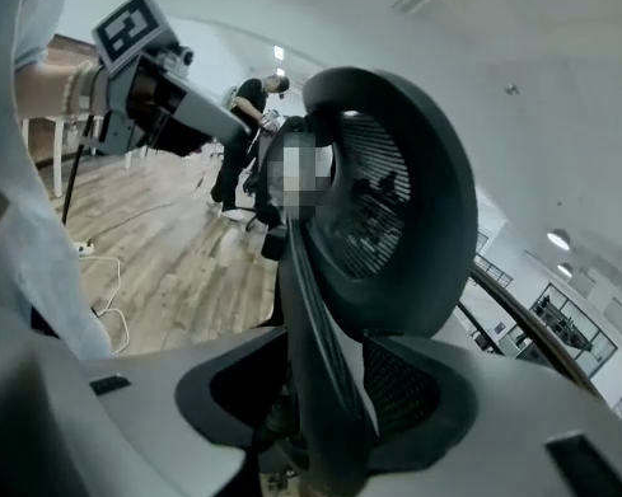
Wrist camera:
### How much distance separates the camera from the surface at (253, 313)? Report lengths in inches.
49.8 in.

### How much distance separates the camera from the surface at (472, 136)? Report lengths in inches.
77.8 in.

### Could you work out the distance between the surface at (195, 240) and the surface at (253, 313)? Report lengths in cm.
85.5 cm.

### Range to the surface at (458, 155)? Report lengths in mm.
68 mm.

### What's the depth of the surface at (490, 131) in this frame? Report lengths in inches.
72.5 in.

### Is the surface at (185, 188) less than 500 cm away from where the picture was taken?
Yes.

